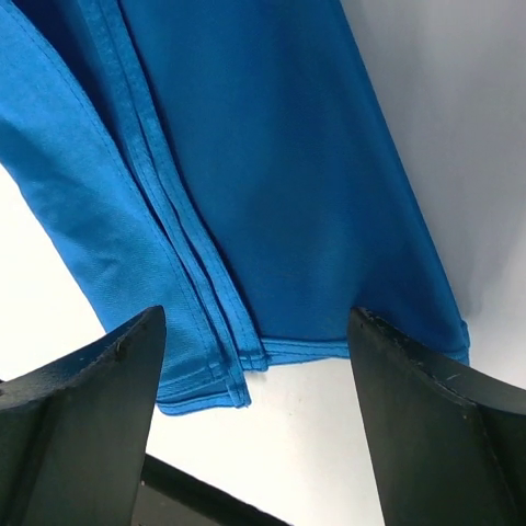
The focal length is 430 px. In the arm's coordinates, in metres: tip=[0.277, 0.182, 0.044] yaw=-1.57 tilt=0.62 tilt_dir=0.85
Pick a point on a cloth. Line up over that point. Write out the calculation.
Cloth: pixel (196, 148)
Where the gripper would land: (280, 288)
Offset right in the picture ≈ -0.032 m
Offset up in the picture ≈ 0.050 m
Picture right, in the arm's axes = (cos(yaw), sin(yaw)) = (cos(-1.57), sin(-1.57)) = (0.001, -1.000)
Picture up, in the arm's axes = (-sin(yaw), cos(yaw)) = (1.000, 0.001)
Move = offset right × picture right + offset up × picture up = -0.032 × (0.001, -1.000) + 0.050 × (1.000, 0.001) = (0.050, 0.032) m
Goal = tip + move = (0.277, 0.182) + (0.050, 0.032) = (0.327, 0.214) m
Distance to move = √(0.050² + 0.032²) = 0.059 m
Lined up already (within 0.02 m)? 0.059 ≥ 0.02, so no
